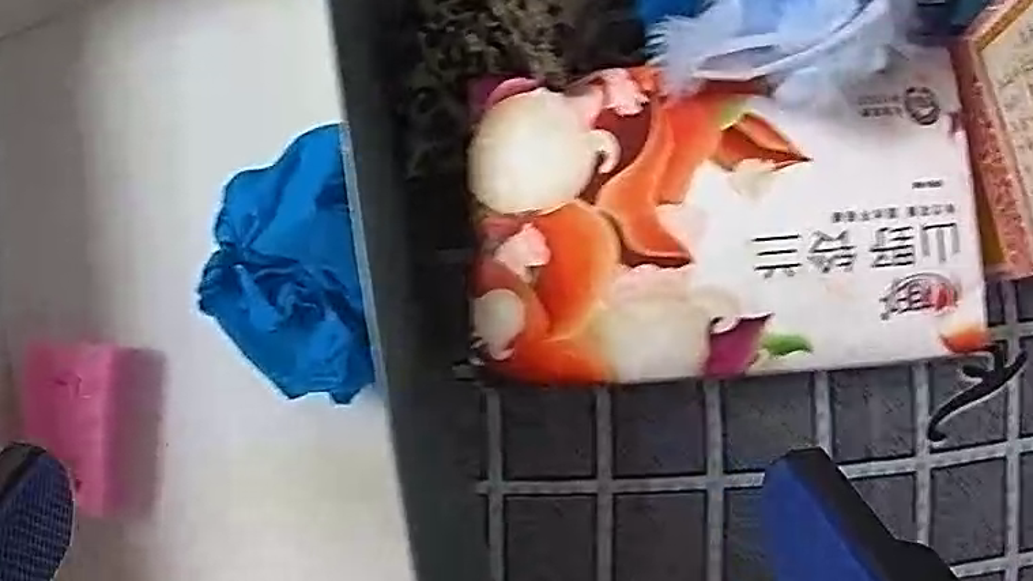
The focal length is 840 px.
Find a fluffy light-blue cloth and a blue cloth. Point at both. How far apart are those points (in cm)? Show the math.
Fluffy light-blue cloth: at (810, 3), depth ~ 18.6 cm
Blue cloth: at (281, 279), depth ~ 26.2 cm
Difference in the image plane ~ 15.7 cm
Depth difference = 26.2 - 18.6 = 7.6 cm
Straight-line distance = sqrt(difference in the image plane**2 + depth difference**2) = sqrt(15.7**2 + 7.6**2) = 17.4 cm
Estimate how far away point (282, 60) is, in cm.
32.3
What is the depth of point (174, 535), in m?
0.307
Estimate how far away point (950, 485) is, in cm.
23.8
